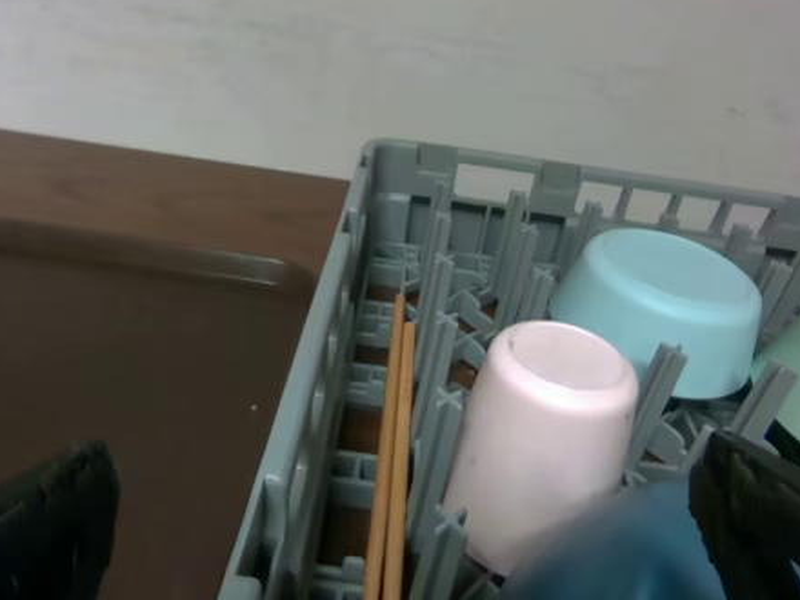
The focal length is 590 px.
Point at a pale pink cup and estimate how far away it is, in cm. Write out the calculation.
Position in the image: (555, 390)
Endpoints: (462, 432), (623, 470)
Span in the image = √((623 − 462)² + (470 − 432)²) = 165 px
Physical span ≈ 6.0 cm
Distance = focal length × physical span ÷ span in the image = 590 × 6.0 ÷ 165 = 21.5 cm
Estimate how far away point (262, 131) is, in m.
0.608
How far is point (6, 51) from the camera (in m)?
0.587
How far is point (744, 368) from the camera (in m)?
0.314
